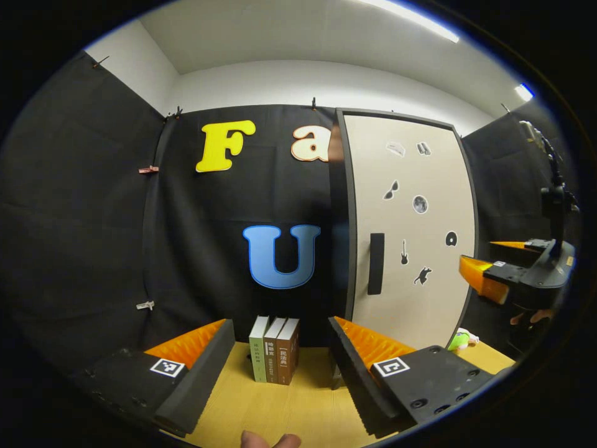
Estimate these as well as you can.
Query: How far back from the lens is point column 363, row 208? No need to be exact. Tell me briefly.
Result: Estimated at 17 inches.
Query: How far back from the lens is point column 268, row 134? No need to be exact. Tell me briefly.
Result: Estimated at 35 inches.
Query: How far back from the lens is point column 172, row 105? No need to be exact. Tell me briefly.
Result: Estimated at 35 inches.
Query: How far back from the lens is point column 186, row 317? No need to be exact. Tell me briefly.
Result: Estimated at 29 inches.
